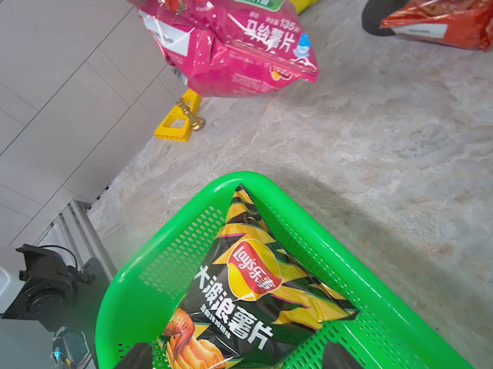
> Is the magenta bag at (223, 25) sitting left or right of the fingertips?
Left, that's it.
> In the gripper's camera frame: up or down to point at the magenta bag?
Shift up.
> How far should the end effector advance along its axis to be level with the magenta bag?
9 inches along the approach axis.
